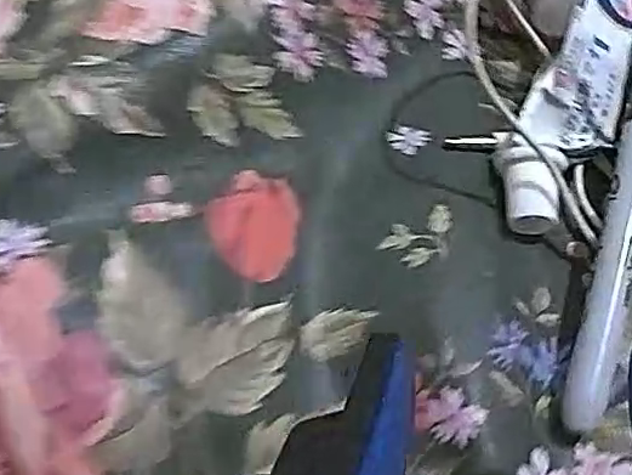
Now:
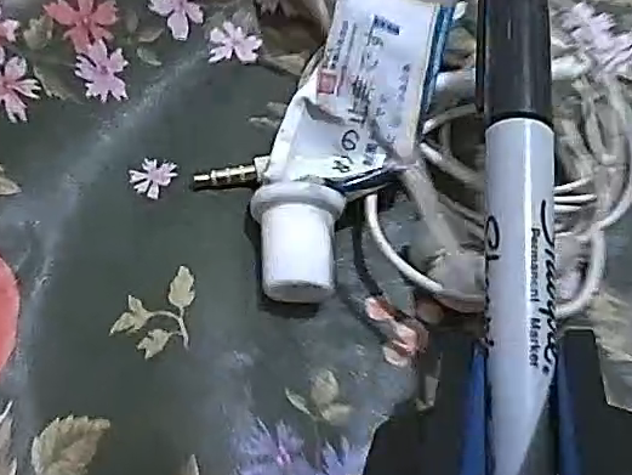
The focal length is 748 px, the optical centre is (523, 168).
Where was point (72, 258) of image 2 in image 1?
[345, 190]
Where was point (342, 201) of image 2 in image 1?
[566, 164]
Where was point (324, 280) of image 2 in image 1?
[552, 220]
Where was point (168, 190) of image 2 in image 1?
[423, 149]
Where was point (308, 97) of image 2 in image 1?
[546, 88]
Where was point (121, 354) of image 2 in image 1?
[388, 262]
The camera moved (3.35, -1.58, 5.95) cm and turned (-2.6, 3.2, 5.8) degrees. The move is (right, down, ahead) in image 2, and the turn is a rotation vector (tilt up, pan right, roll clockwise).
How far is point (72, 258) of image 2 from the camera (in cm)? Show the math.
Match in image 1: (345, 190)
Lens distortion: too large to triangulate
Depth by eye ≈ 12.9 cm
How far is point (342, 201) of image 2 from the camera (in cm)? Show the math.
Match in image 1: (566, 164)
Lens distortion: small
Without the rotation = (566, 164) rotated by (2.6, -3.2, -5.8) degrees = (522, 128)
Shift in x = 522 - 342 = 180 px
Pixels from centre = 522 - 523 = -1 px
Depth = (focal length × move right - pixels from centre × move ahead) / shift = (748 × 3.35 - (-1) × 5.95) / 180 = (2505.8 - (-5.95)) / 180 = 2511.75 / 180 = 14.0 cm
